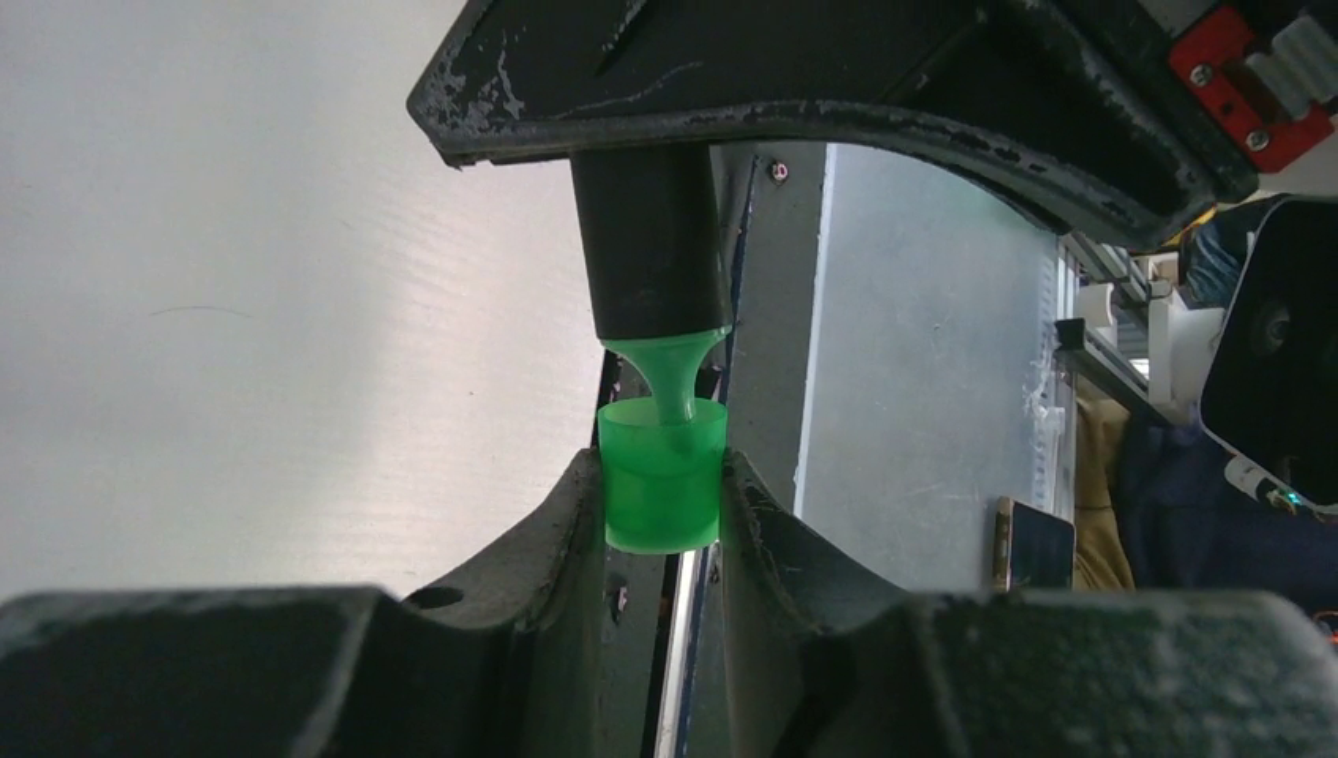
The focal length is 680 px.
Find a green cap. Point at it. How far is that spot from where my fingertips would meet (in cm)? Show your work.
Where the fingertips would meet: pixel (665, 462), depth: about 14.9 cm
Green cap: pixel (661, 458), depth: about 13.4 cm
Forward = object depth - fingertip depth = 13.4 - 14.9 = -1.5 cm
Right of the fingertips: about -0.1 cm
Down from the fingertips: about -0.3 cm
Distance = sqrt(forward^2 + right^2 + down^2) = sqrt((-1.5)^2 + (-0.1)^2 + (-0.3)^2) = 1.5 cm
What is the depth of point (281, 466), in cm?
18.1
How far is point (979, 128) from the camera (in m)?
0.088
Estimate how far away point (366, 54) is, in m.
0.201
